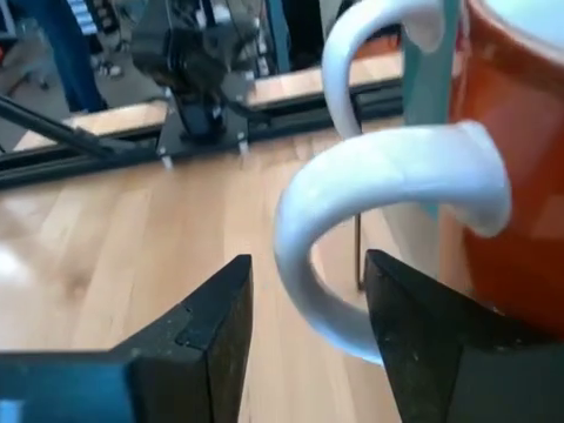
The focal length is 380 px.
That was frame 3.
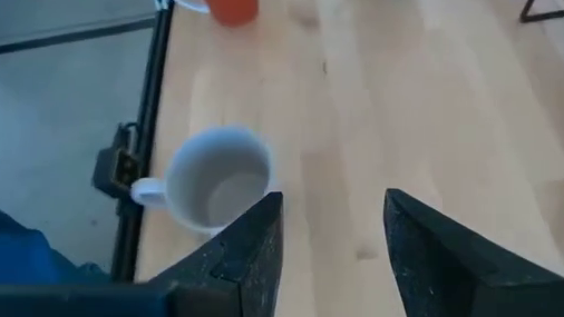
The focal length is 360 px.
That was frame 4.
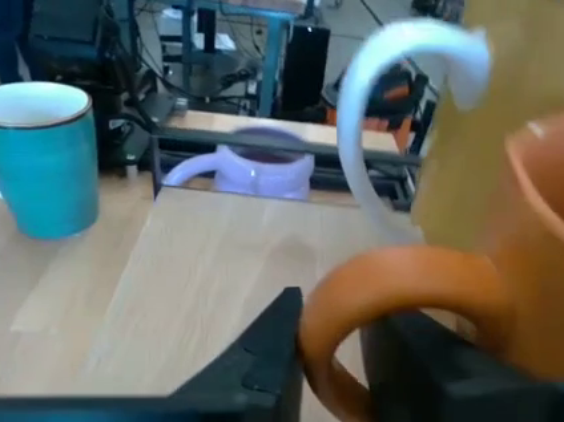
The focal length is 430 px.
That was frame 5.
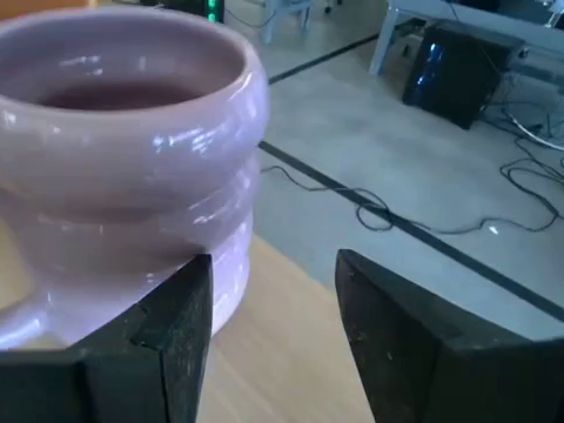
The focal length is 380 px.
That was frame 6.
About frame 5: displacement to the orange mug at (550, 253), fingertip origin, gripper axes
right 30 millimetres; up 31 millimetres; back 35 millimetres
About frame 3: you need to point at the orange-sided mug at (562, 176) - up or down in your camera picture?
up
